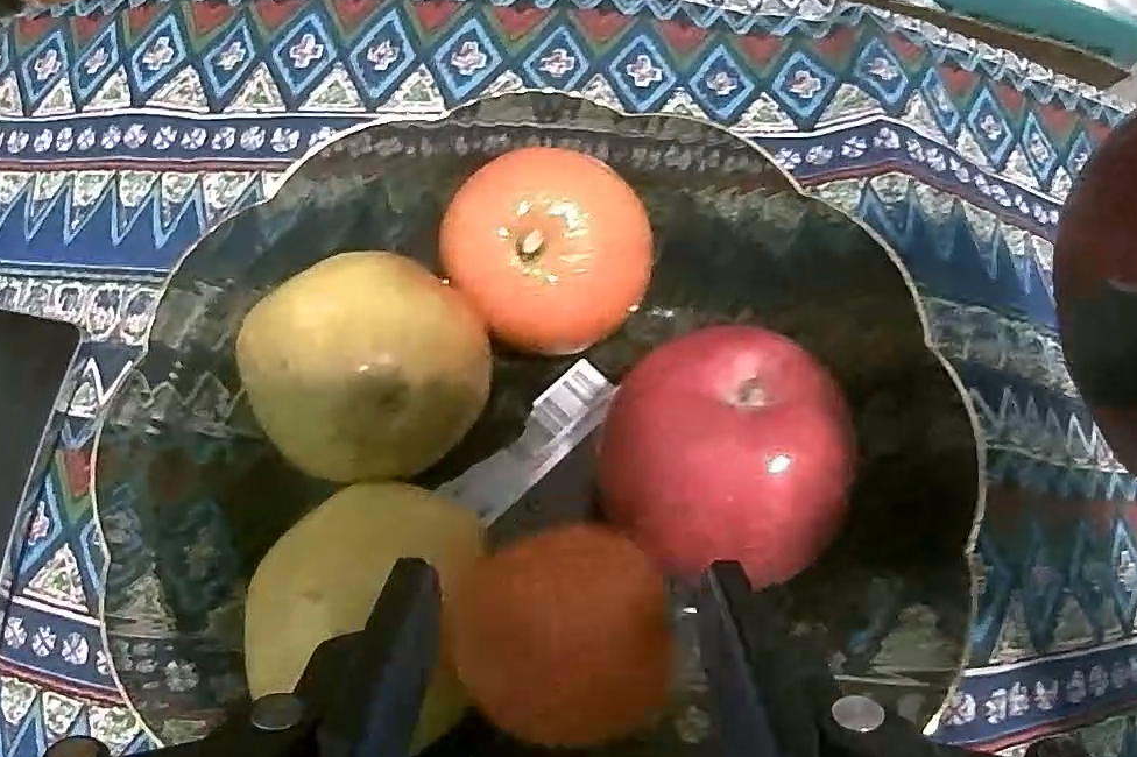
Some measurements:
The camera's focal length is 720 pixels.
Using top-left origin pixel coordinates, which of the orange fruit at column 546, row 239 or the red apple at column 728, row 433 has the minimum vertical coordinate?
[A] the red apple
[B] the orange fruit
B
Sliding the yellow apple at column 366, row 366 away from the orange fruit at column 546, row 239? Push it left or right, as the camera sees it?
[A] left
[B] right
A
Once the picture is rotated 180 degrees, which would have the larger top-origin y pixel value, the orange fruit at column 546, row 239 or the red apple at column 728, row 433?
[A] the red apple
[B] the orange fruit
B
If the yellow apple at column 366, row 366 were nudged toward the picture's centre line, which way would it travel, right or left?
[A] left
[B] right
B
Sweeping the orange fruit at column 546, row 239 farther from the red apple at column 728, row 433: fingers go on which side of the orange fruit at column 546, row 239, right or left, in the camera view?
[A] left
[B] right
B
